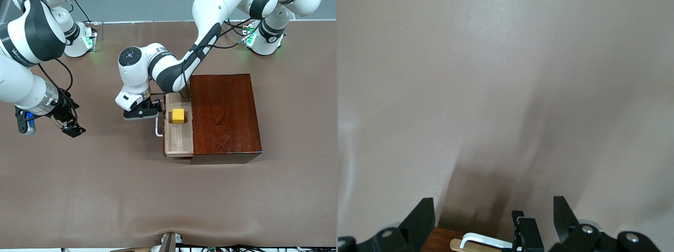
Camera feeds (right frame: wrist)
How far is the spot at pixel (599,33) away from the handle at (482,241) in m? Digits only. Answer: 0.501
Tell me how far it is between the spot at pixel (562,41) and the spot at pixel (635,29). [m] Digits only. Answer: 0.160
Determine whether the spot at pixel (404,68) is located at a distance greater than 0.2 metres from the camera. Yes or no? Answer: yes
Who is nearer to the camera, the spot at pixel (421,120) or the handle at (482,241)? Answer: handle at (482,241)
From the spot at pixel (404,68), how far is the spot at pixel (421,120) in m? Digits only. Answer: 0.124
What's the distance from my viewpoint to the spot at pixel (354,55) in m? Digits only. Answer: 0.439
The spot at pixel (635,29) is how far from the camera in m? Digits only. Answer: 0.436
Give the depth of the spot at pixel (562,41) relative to the camera. [m] Digits only. Answer: 0.440
